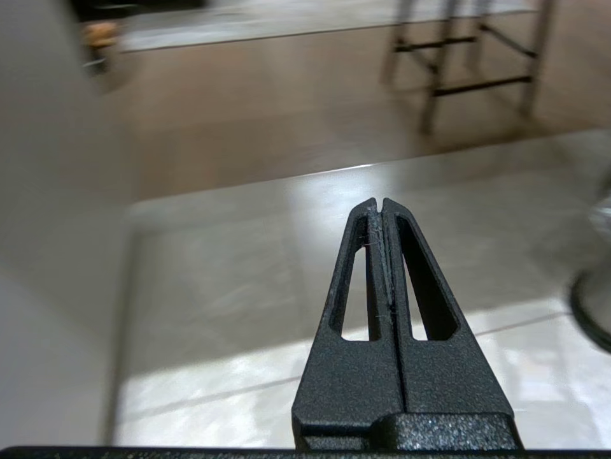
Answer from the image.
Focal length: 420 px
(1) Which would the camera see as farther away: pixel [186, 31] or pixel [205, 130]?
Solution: pixel [186, 31]
